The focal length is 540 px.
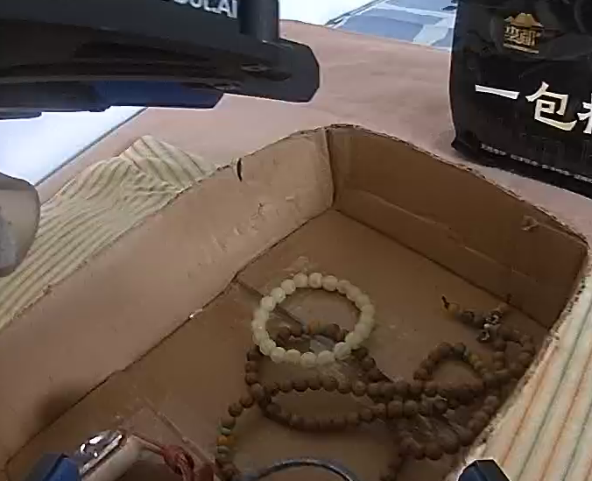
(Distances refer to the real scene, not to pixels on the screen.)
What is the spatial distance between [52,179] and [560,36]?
1.333 feet

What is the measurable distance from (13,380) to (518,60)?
0.350 m

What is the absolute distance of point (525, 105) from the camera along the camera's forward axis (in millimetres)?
336

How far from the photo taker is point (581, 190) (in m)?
0.337

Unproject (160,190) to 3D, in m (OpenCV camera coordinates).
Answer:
(-0.096, -0.037, 0.379)

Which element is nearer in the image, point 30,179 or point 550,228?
point 550,228

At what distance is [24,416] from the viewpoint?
0.224m

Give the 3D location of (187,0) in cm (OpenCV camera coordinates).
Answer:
(-1.7, -4.0, 8.2)

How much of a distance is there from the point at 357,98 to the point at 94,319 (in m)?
0.316

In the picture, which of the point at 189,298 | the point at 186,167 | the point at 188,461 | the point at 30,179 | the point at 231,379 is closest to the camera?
the point at 188,461

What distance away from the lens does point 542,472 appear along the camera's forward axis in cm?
19.5

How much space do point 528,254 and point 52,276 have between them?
0.282 metres

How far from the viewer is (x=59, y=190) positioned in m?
0.414

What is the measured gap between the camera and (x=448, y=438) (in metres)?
0.206

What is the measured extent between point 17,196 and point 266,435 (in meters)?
0.160

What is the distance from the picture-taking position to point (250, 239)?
0.299 meters

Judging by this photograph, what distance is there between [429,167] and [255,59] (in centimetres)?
18.1

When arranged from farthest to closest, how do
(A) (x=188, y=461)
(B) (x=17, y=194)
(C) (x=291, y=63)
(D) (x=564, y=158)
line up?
(D) (x=564, y=158), (A) (x=188, y=461), (C) (x=291, y=63), (B) (x=17, y=194)

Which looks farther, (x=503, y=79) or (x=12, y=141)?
(x=12, y=141)

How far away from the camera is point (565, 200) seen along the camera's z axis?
336 mm

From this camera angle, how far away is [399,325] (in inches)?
10.14

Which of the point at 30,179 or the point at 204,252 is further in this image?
the point at 30,179

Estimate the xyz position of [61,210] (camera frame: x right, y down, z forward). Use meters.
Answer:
(-0.178, -0.026, 0.386)
